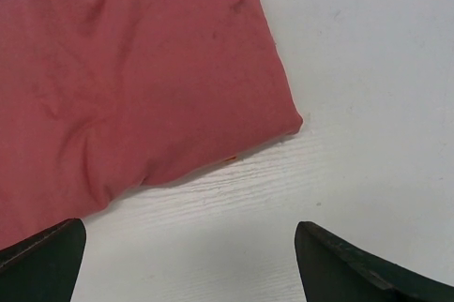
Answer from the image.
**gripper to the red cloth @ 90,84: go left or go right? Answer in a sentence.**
In this image, the red cloth @ 90,84 sits on the gripper's left.

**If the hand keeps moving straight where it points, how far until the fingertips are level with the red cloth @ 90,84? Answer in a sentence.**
The approach-axis offset between the TCP and the red cloth @ 90,84 is 0.174 metres.

